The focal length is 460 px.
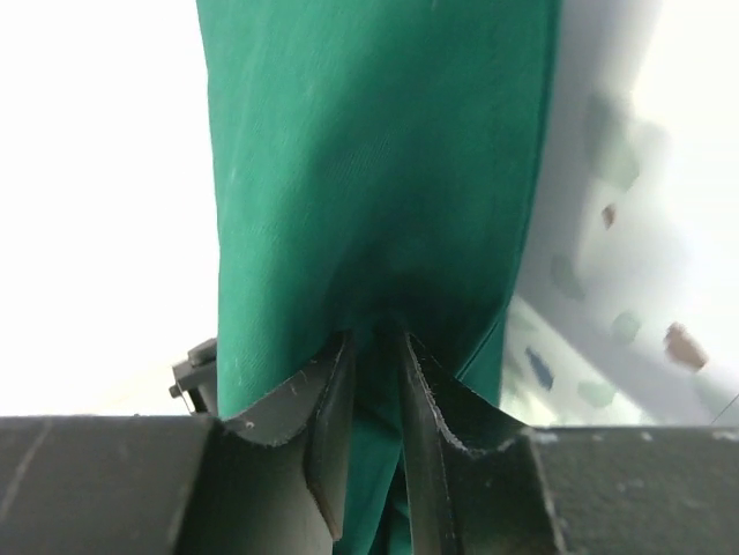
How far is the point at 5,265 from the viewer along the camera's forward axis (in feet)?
1.658

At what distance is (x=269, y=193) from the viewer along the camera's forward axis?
113 mm

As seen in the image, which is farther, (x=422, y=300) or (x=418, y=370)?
(x=422, y=300)

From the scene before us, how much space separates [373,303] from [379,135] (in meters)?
0.048

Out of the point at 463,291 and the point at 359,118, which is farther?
the point at 463,291

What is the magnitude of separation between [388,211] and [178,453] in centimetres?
9.4

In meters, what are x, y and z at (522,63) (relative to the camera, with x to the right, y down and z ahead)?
(0.032, -0.050, 0.101)

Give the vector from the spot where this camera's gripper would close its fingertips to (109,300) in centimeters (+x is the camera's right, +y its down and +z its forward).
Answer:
(-32.7, 0.1, 40.0)

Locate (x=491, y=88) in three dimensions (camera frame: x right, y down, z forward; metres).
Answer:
(0.026, -0.045, 0.104)

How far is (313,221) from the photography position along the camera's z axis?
0.372ft

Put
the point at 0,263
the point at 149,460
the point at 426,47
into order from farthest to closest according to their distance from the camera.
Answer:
the point at 0,263 > the point at 426,47 > the point at 149,460

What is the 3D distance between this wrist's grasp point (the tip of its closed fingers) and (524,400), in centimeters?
6.8

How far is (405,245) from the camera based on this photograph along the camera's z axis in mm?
125

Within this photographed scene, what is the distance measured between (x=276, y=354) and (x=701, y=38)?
114 millimetres

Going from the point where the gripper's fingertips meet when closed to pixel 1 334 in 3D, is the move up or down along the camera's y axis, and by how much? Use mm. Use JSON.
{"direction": "down", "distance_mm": 41}

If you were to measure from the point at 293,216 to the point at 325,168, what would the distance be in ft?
0.047

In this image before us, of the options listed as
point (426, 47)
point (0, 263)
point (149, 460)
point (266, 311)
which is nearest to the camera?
point (149, 460)

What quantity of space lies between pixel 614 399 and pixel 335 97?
11.2 cm

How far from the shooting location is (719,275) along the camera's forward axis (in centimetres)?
9.0

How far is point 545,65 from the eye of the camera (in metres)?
0.102

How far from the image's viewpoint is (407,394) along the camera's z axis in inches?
3.55

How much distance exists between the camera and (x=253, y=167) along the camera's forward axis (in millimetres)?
115

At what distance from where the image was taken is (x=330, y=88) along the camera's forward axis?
101 mm

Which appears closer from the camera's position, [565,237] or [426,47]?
[426,47]

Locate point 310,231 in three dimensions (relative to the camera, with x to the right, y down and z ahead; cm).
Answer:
(-1.7, -1.3, 11.4)

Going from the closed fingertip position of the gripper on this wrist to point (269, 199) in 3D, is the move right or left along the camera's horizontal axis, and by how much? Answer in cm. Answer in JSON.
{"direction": "left", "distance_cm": 2.6}
